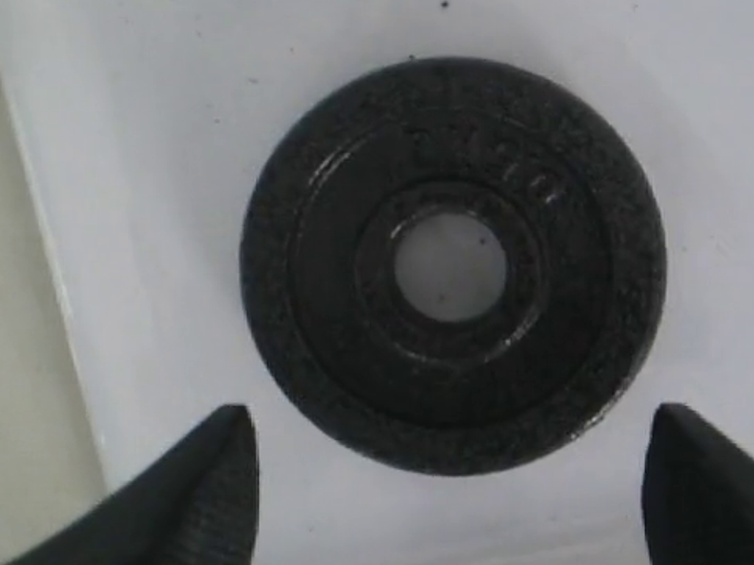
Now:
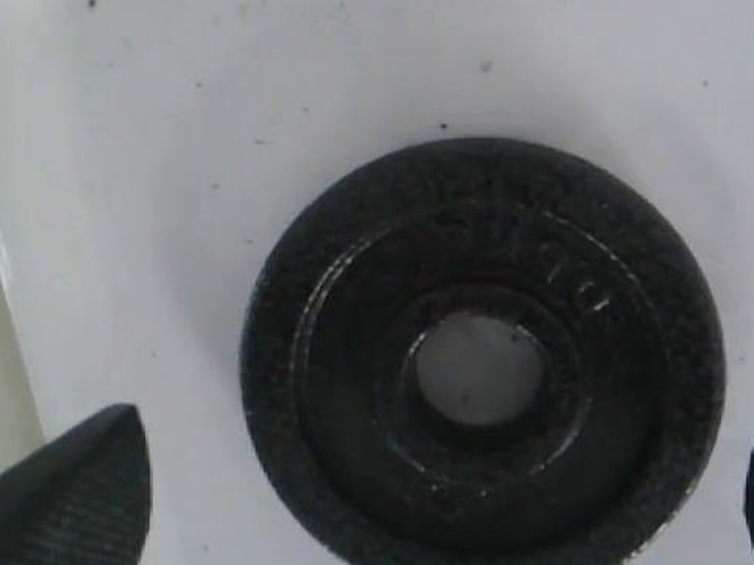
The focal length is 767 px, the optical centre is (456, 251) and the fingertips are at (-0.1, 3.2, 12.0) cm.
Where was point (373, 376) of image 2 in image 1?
[356, 270]
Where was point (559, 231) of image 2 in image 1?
[512, 132]
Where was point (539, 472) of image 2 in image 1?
[506, 348]
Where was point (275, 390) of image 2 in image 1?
[271, 286]
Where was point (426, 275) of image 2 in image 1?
[398, 177]
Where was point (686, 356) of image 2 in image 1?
[626, 234]
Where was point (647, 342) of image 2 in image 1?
[592, 226]
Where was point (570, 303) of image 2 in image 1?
[525, 196]
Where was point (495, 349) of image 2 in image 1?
[464, 251]
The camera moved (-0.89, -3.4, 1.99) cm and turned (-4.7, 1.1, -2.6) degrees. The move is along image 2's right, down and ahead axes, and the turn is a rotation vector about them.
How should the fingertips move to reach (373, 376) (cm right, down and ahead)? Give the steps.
Same point in image 1: (356, 270)
Lens distortion: small
Without the rotation = (356, 270) rotated by (4.7, -1.1, 2.6) degrees = (341, 202)
Shift in y = 202 − 376 = -174 px
Pixels from centre = 202 − 251 = -49 px
Depth = (focal length × move down − pixels from centre × move ahead) ÷ shift = (767 × (-3.4) − (-49) × 1.99) ÷ (-174) = (-2607.8 − (-97.51)) ÷ (-174) = -2510.29 ÷ (-174) = 14.4 cm
Right of the camera = (x − centre x) × depth ÷ focal length = (373 − 456) × 14.4 ÷ 767 = -1.6 cm
Down from the camera = (y − centre y) × depth ÷ focal length = (376 − 251) × 14.4 ÷ 767 = 2.3 cm
From the fingertips = (right, down, depth) − fingertips = (-1.6, 2.3, 14.4) − (-0.1, 3.2, 12.0) = (-1.5, -0.9, 2.4) cm
Between the fingers? no
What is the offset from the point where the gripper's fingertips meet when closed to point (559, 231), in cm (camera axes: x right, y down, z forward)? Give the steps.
Same point in image 1: (512, 132)
Lens distortion: small
Without the rotation = (512, 132) rotated by (4.7, -1.1, 2.6) degrees = (505, 69)
Shift in y = 69 − 231 = -162 px
Pixels from centre = 69 − 251 = -182 px
Depth = (focal length × move down − pixels from centre × move ahead) ÷ shift = (767 × (-3.4) − (-182) × 1.99) ÷ (-162) = (-2607.8 − (-362.18)) ÷ (-162) = -2245.62 ÷ (-162) = 13.9 cm
Right of the camera = (x − centre x) × depth ÷ focal length = (559 − 456) × 13.9 ÷ 767 = 1.9 cm
Down from the camera = (y − centre y) × depth ÷ focal length = (231 − 251) × 13.9 ÷ 767 = -0.4 cm
From the fingertips = (right, down, depth) − fingertips = (1.9, -0.4, 13.9) − (-0.1, 3.2, 12.0) = (2.0, -3.6, 1.9) cm
Between the fingers? no
